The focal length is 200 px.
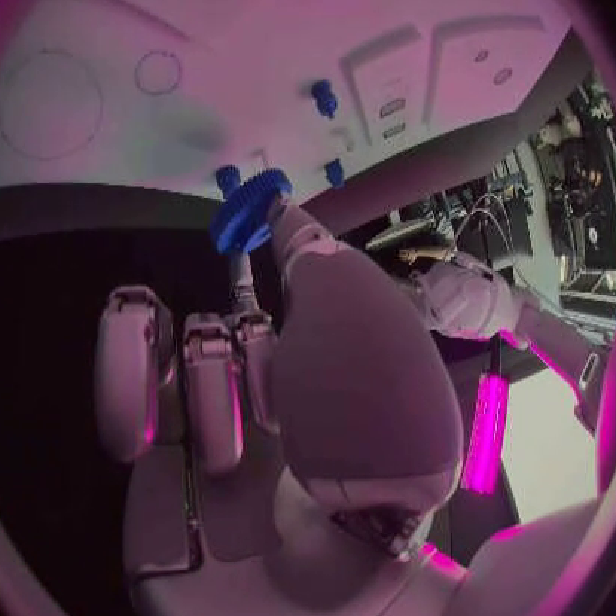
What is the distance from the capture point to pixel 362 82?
0.100 m

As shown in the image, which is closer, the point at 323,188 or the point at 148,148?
the point at 148,148

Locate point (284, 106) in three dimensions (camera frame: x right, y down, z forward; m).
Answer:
(-0.015, -0.114, 0.112)

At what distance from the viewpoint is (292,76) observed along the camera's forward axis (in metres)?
0.090

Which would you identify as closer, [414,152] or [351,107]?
[351,107]

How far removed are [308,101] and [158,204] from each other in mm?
168

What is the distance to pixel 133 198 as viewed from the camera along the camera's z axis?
0.131 m

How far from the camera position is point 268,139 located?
0.139 m

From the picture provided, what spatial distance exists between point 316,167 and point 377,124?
0.082m

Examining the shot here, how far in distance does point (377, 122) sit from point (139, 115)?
0.611ft

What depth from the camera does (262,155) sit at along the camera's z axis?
15.7 cm

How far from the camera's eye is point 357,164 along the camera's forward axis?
23.2 cm

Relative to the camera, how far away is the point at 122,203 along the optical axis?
0.415ft

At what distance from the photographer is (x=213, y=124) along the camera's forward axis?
0.102 metres

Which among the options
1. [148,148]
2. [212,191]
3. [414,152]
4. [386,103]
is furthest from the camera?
[414,152]

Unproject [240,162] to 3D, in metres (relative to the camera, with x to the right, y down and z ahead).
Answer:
(-0.060, -0.105, 0.154)

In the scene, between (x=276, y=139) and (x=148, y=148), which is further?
(x=276, y=139)

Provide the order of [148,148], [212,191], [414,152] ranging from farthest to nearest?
1. [414,152]
2. [212,191]
3. [148,148]

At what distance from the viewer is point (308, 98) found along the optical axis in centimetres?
11.2

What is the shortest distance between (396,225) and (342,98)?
1588mm

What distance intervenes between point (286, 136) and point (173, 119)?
92mm

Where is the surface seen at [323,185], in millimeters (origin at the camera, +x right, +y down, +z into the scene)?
(24, -140, 264)

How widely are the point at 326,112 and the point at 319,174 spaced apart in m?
0.125
